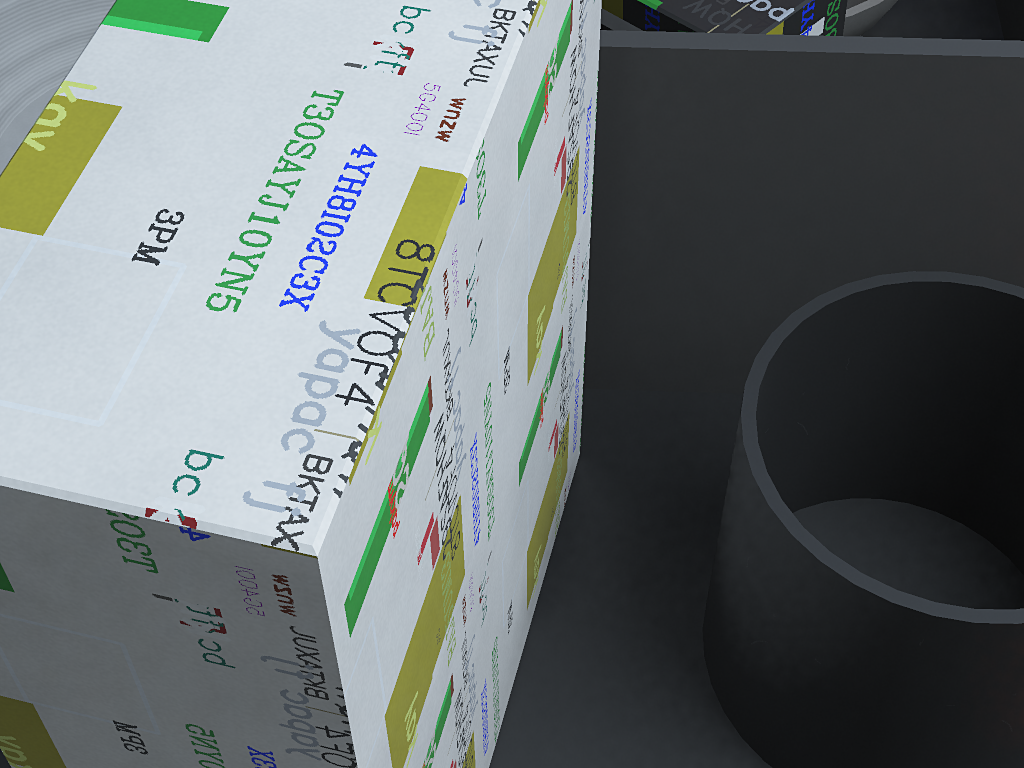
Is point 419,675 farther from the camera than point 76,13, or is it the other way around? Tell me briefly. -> Of point 419,675 and point 76,13, the camera is farther from point 76,13.
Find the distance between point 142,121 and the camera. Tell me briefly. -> From the viewpoint of this photo, point 142,121 is 225 millimeters away.
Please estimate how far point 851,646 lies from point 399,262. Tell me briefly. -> The distance of point 851,646 from point 399,262 is about 147 millimeters.
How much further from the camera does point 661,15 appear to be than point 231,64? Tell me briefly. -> The depth gap between point 231,64 and the farther point 661,15 is 177 millimeters.
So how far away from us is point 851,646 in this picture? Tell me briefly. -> Along the camera's viewing axis, point 851,646 is 310 millimeters out.
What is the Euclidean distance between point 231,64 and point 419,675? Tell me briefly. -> From point 231,64 to point 419,675 it is 101 millimeters.
